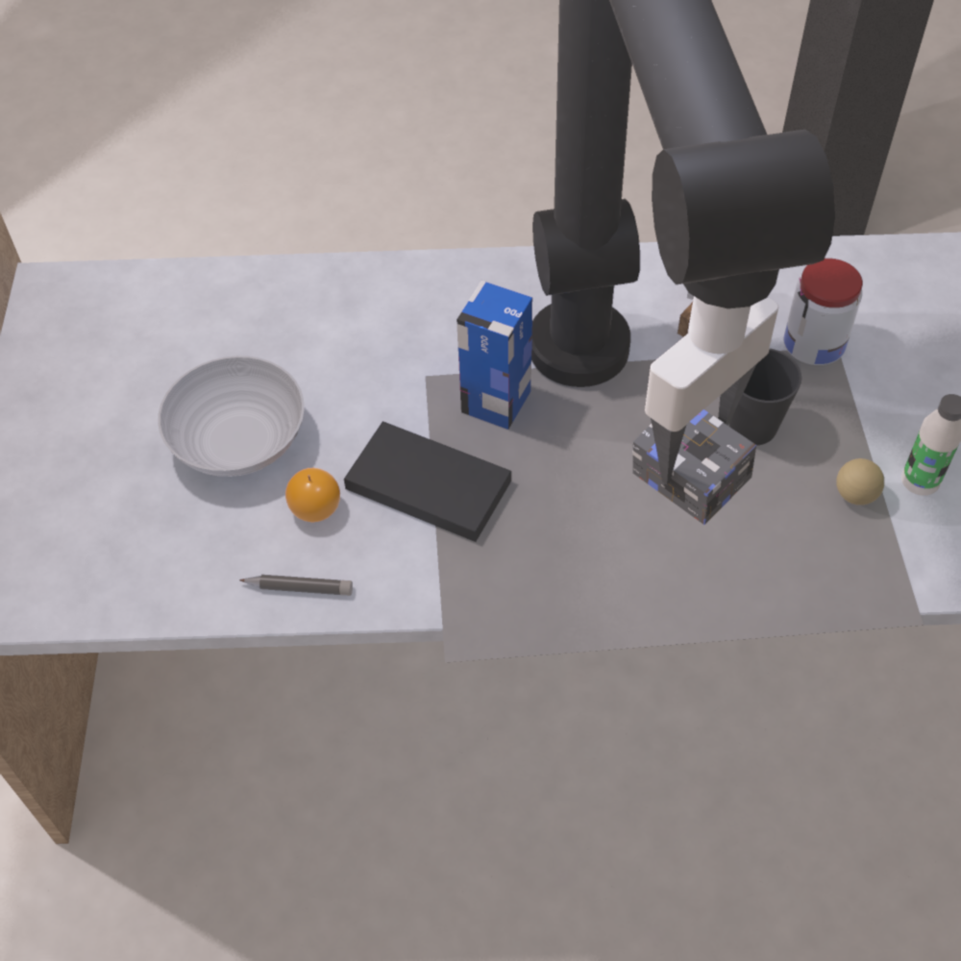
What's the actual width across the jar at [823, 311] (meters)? 0.08
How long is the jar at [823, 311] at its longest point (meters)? 0.14
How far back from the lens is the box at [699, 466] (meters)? 1.24
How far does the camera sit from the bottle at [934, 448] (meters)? 1.56
